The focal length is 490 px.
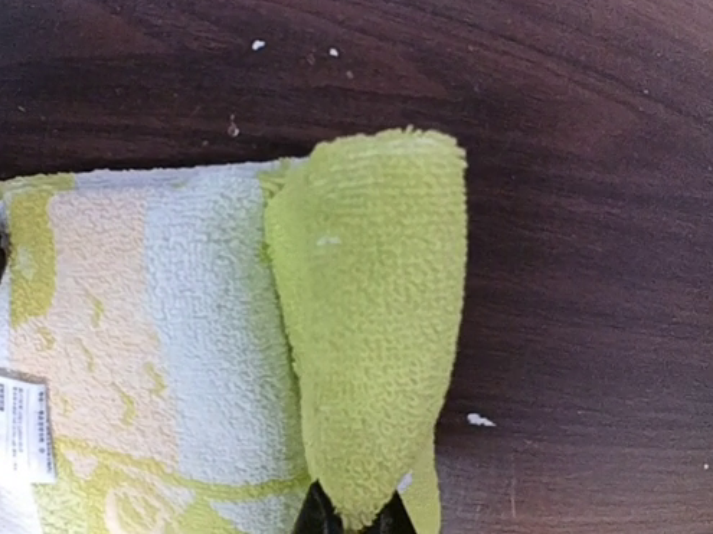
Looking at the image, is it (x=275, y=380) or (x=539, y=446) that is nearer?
(x=275, y=380)

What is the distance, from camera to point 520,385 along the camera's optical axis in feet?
0.445

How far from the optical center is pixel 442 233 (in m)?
0.079

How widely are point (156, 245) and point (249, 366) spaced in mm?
34

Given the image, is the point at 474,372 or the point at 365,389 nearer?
the point at 365,389

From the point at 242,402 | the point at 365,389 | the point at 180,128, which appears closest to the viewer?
the point at 365,389

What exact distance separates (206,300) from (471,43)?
0.102 metres

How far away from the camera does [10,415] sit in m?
0.109

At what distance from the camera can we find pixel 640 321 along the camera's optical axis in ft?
0.451

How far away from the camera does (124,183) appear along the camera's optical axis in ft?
0.367

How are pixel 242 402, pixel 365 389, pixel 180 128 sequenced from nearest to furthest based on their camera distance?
pixel 365 389 < pixel 242 402 < pixel 180 128

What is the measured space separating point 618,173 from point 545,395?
0.071 metres

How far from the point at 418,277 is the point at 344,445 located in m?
0.032

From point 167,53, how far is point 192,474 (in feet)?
0.373

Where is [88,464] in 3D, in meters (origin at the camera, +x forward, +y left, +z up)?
(0.112, 0.073, -0.055)

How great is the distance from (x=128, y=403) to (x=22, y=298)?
0.042 metres

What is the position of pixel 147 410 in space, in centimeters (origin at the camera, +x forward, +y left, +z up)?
(10.8, 5.0, -3.5)

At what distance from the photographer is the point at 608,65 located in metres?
0.133

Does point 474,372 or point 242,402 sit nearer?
point 242,402

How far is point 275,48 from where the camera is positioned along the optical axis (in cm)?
12.6

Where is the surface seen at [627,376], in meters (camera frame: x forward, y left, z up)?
(0.138, -0.087, -0.036)

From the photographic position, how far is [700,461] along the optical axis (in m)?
0.143

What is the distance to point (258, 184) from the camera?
10.9 centimetres
